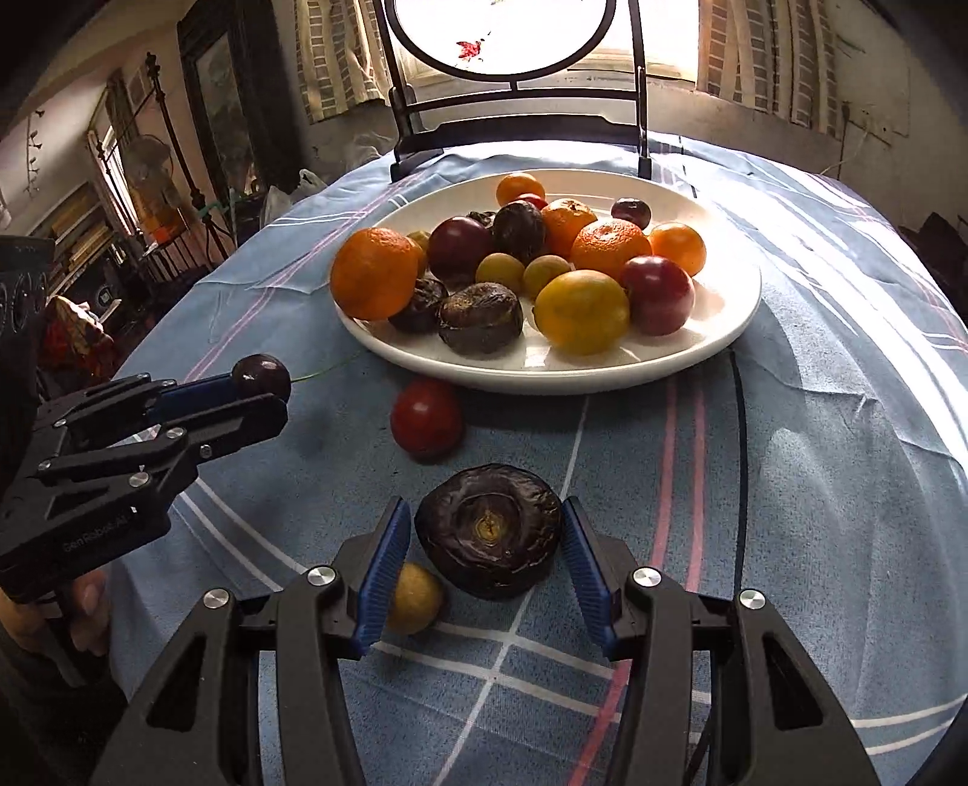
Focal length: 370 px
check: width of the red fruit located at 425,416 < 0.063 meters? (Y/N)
Y
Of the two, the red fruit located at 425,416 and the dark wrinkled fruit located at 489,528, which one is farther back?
Probably the red fruit.
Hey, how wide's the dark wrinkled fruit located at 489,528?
It measures about 4.3 centimeters.
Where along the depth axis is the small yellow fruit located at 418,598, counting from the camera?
Depth: 10.2 centimeters.
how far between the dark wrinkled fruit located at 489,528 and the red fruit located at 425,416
I'd say 5.1 centimeters.
